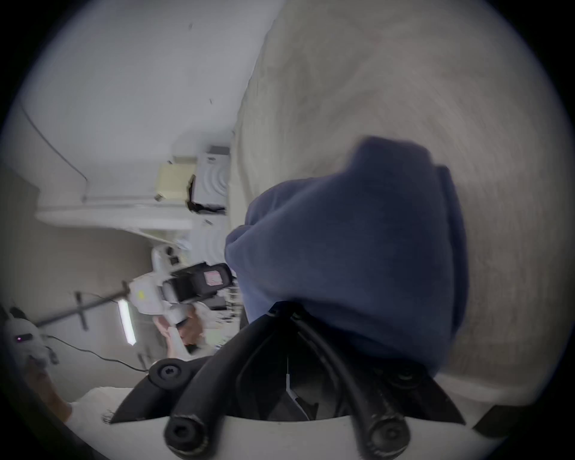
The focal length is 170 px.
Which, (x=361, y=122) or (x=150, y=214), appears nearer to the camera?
(x=361, y=122)

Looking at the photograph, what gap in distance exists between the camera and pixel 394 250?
0.198 ft

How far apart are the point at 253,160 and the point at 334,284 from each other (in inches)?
11.95

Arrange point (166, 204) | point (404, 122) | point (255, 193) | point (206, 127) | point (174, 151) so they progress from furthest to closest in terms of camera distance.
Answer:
point (166, 204) > point (174, 151) > point (206, 127) > point (255, 193) > point (404, 122)

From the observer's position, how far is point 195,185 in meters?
1.44

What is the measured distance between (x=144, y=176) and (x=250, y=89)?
2067mm

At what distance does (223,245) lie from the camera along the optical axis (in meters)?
1.46

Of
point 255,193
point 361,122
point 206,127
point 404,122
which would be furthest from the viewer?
point 206,127

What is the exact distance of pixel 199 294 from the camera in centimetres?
20.9

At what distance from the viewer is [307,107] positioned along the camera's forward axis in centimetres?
11.6

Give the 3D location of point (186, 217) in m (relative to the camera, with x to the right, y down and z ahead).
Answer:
(-1.230, -0.158, 1.830)

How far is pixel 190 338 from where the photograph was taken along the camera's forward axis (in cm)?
24.6

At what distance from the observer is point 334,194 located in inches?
3.14

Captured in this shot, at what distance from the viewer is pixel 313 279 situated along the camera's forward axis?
3.42 inches

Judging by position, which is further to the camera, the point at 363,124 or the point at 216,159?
the point at 216,159

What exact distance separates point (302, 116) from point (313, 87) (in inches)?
1.09

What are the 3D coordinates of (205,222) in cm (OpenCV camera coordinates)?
(-74.9, -7.0, 144.8)

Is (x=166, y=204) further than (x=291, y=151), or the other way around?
(x=166, y=204)

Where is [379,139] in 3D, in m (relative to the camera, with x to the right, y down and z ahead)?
(0.042, -0.042, 0.064)

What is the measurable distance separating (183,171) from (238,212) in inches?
62.14

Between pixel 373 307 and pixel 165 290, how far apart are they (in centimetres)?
26.1

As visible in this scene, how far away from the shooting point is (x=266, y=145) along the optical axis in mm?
228

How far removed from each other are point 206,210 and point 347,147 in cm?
163.3
